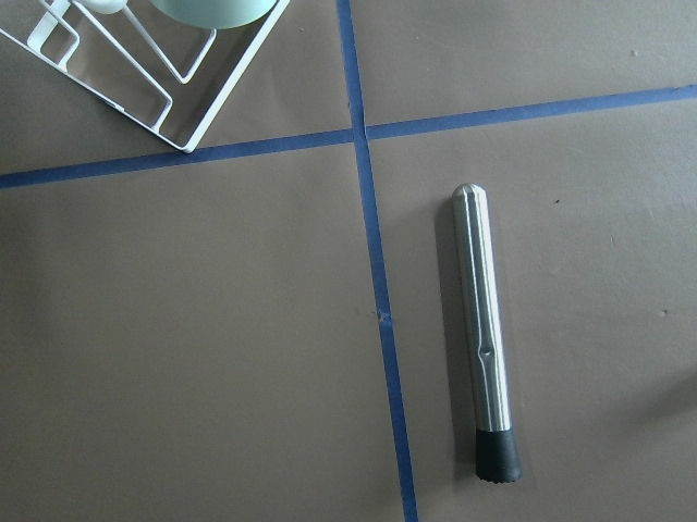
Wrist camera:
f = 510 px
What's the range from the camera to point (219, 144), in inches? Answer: The depth is 14.2 in.
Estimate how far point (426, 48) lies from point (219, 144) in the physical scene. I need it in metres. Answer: About 0.163 m, straight-line.
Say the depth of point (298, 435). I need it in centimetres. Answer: Around 36.7 cm.
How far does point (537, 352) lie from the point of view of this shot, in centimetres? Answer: Somewhere near 37.1 cm.
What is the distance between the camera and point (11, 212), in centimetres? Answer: 35.7 cm.
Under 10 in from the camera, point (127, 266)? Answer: No
